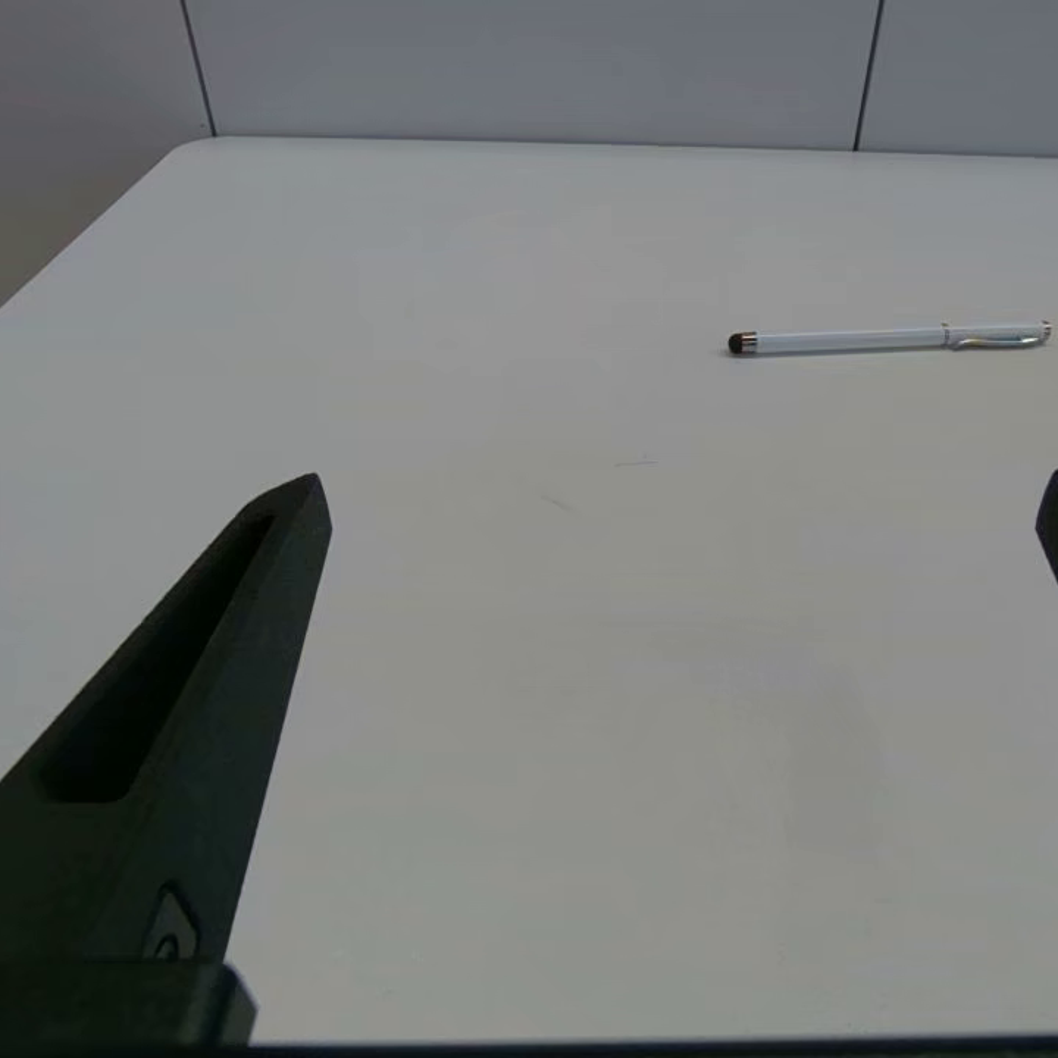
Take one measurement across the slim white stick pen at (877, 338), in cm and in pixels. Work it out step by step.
Actual size: about 14.0 cm
Endpoints: (728, 343), (1049, 333)
Size in pixels = sqrt((1049 - 728)^2 + (343 - 333)^2) = 321 px
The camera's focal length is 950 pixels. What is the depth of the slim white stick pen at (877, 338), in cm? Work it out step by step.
Depth = focal length * actual size / size in pixels = 950 * 14.0 / 321 = 41.4 cm
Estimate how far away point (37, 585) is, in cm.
27.8
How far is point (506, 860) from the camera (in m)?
0.213
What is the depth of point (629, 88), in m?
0.568
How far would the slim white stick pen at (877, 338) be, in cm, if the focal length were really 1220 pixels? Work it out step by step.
Depth = focal length * actual size / size in pixels = 1220 * 14.0 / 321 = 53.2 cm
